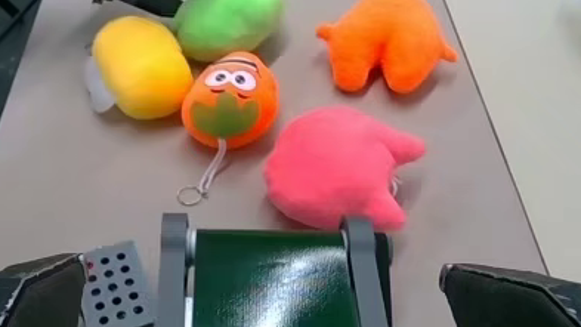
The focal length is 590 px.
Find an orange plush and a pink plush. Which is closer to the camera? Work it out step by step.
Orange plush: pixel (391, 27), depth ≈ 46.8 cm
Pink plush: pixel (336, 157), depth ≈ 37.5 cm
Comparison: 37.5 < 46.8
Closer: pink plush
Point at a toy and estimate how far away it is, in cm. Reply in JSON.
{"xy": [138, 71], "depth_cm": 43.0}
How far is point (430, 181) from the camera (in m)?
0.424
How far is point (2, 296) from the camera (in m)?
0.072
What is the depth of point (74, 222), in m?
0.398
